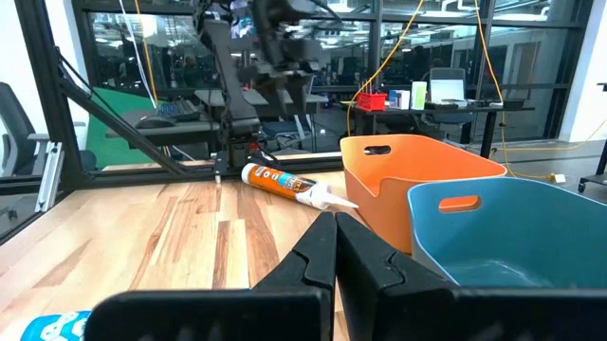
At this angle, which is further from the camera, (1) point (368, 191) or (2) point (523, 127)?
(2) point (523, 127)

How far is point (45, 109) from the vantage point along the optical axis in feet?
1.981

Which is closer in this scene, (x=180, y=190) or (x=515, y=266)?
(x=515, y=266)

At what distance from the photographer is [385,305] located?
5.6 cm

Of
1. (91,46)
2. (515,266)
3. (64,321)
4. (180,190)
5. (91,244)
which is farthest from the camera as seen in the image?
(91,46)

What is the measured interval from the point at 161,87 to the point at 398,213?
353.1 cm

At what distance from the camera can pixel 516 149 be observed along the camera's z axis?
4.071m

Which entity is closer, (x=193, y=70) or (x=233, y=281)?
(x=233, y=281)

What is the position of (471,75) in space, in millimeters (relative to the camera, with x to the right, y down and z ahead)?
(2124, -1273, 3972)

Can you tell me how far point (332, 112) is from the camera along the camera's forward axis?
340.8cm

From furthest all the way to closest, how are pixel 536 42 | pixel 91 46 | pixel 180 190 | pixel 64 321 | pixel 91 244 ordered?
1. pixel 536 42
2. pixel 91 46
3. pixel 180 190
4. pixel 91 244
5. pixel 64 321

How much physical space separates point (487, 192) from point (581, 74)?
17.190 ft

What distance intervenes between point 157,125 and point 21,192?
45.5cm

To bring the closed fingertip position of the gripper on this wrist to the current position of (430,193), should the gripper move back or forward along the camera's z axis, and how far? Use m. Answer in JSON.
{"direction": "forward", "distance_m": 0.264}

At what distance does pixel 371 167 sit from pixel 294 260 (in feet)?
1.991

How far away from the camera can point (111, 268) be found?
1.325 feet

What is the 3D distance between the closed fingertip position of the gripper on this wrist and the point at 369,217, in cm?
40.7

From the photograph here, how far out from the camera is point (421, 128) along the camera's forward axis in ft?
9.852

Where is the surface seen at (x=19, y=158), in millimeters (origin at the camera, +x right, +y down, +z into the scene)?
(-1726, -82, 1800)

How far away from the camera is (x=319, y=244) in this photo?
0.252ft

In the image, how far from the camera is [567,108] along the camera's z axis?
4294 millimetres

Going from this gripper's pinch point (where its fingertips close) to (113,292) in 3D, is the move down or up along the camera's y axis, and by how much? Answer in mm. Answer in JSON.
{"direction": "down", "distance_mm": 125}

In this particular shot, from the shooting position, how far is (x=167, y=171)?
2.404 feet

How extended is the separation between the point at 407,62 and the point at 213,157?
353.0 cm

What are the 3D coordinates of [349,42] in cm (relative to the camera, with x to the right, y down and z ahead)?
(46.3, -150.8, 352.2)

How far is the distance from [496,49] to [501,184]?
4581mm

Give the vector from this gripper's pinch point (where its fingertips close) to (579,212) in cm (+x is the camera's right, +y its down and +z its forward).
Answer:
(28.1, 2.5, 21.8)
